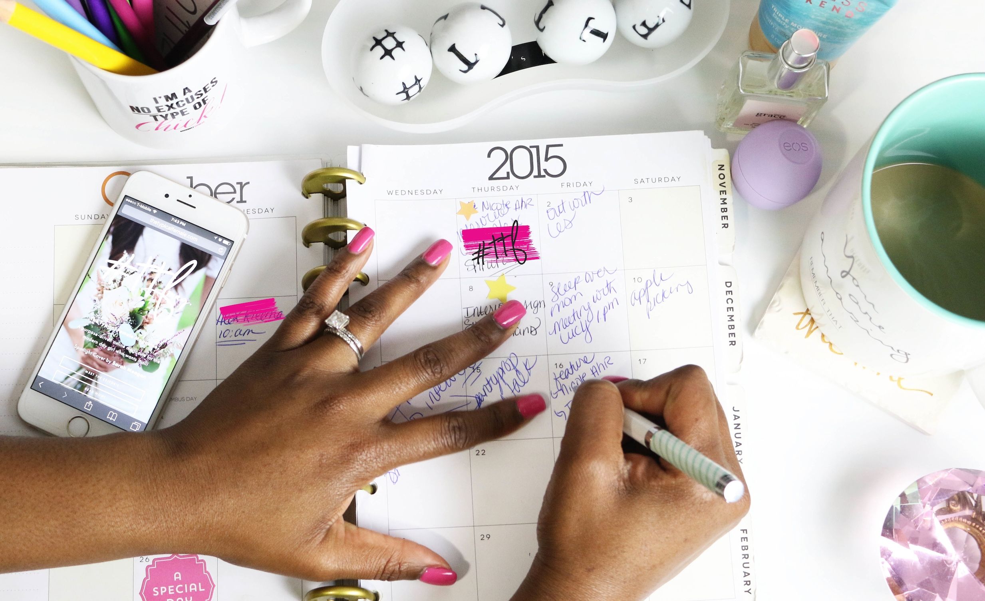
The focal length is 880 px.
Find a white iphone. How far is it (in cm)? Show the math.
Location: (135, 311)
Edges: (62, 435), (202, 194)
Span in pixels = √((202 − 62)² + (435 − 194)²) = 279 px
Actual span ≈ 14.1 cm
Depth = focal length × actual span ÷ span in pixels = 880 × 14.1 ÷ 279 = 44.5 cm
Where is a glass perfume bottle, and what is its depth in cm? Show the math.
Location: (774, 86)
Edges: (715, 119), (823, 60)
Span in pixels = √((823 − 715)² + (119 − 60)²) = 123 px
Actual span ≈ 6.2 cm
Depth = focal length × actual span ÷ span in pixels = 880 × 6.2 ÷ 123 = 44.4 cm
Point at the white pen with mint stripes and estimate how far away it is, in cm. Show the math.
Location: (683, 456)
Edges: (622, 416), (742, 496)
Span in pixels = √((742 − 622)² + (496 − 416)²) = 144 px
Actual span ≈ 5.6 cm
Depth = focal length × actual span ÷ span in pixels = 880 × 5.6 ÷ 144 = 34.2 cm
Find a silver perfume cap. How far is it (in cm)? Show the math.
Location: (794, 59)
Edges: (775, 85), (813, 32)
Span in pixels = √((813 − 775)² + (85 − 32)²) = 65 px
Actual span ≈ 3.1 cm
Depth = focal length × actual span ÷ span in pixels = 880 × 3.1 ÷ 65 = 42.0 cm
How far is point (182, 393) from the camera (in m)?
0.443
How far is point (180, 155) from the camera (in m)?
0.460
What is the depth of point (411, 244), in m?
0.450
